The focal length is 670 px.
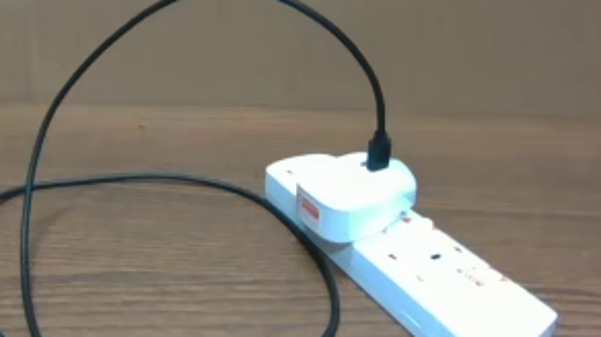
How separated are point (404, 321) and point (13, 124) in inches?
14.80

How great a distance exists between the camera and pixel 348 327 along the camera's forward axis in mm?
380

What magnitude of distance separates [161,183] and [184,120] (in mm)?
117

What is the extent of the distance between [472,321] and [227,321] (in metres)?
0.126

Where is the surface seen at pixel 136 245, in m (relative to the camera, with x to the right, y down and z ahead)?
(-0.106, 0.050, 0.423)

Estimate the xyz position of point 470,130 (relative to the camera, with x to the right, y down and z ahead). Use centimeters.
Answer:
(14.6, -3.5, 62.7)

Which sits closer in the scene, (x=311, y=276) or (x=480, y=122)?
(x=311, y=276)

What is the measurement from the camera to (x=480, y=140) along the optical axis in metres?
0.606

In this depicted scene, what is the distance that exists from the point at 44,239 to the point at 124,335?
10.8cm

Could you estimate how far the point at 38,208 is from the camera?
44.9cm

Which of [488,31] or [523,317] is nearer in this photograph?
[523,317]

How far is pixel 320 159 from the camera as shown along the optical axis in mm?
499

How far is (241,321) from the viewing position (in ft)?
1.228

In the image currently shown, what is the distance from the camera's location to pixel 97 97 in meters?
0.614

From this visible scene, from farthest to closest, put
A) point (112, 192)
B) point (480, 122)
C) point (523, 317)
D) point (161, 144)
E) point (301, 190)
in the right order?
point (480, 122)
point (161, 144)
point (112, 192)
point (301, 190)
point (523, 317)

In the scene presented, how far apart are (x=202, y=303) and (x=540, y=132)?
381mm

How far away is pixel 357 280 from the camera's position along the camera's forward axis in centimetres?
41.2

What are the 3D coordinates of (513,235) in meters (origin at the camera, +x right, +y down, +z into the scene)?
(0.139, 0.044, 0.480)

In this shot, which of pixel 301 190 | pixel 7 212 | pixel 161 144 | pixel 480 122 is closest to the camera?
pixel 301 190

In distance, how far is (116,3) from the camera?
1.888ft

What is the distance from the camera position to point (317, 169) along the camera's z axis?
0.426 metres

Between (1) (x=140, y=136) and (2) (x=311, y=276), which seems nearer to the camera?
(2) (x=311, y=276)

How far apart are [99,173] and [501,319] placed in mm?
297
